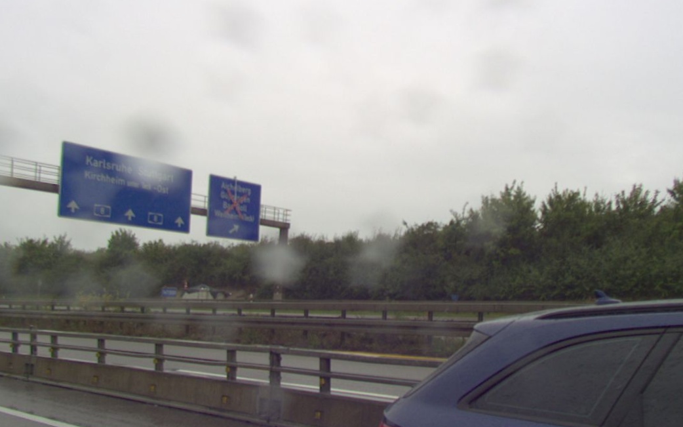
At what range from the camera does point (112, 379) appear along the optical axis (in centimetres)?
899

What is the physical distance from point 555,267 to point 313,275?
62.6 feet

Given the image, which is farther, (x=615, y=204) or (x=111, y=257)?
(x=111, y=257)

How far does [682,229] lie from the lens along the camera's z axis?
3550cm

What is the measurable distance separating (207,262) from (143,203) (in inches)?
861

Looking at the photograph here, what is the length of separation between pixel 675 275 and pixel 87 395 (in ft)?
106

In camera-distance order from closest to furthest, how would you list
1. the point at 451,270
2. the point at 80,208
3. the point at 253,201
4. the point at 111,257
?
the point at 80,208 → the point at 451,270 → the point at 253,201 → the point at 111,257

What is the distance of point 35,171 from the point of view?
37.2 meters

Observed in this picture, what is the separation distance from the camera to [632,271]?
35.8 metres

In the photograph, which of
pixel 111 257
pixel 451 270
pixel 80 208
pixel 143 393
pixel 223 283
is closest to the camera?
pixel 143 393

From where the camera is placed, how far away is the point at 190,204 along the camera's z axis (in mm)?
44752

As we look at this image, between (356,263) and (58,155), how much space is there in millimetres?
22020

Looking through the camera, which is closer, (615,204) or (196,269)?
(615,204)

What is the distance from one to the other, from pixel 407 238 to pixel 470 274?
6.85 m

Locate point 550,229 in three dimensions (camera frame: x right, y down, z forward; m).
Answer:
(12.94, 0.98, 40.51)

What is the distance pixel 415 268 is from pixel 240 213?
13382 millimetres

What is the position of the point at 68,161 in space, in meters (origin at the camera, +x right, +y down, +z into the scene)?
(-15.75, -2.90, 38.20)

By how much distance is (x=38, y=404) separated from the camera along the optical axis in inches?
396

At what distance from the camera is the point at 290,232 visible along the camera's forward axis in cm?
5265

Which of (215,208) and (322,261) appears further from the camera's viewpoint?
(322,261)

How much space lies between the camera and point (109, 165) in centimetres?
4021

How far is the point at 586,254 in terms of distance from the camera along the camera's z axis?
3992cm

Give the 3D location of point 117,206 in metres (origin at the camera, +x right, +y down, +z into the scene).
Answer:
(-13.76, -0.41, 40.48)
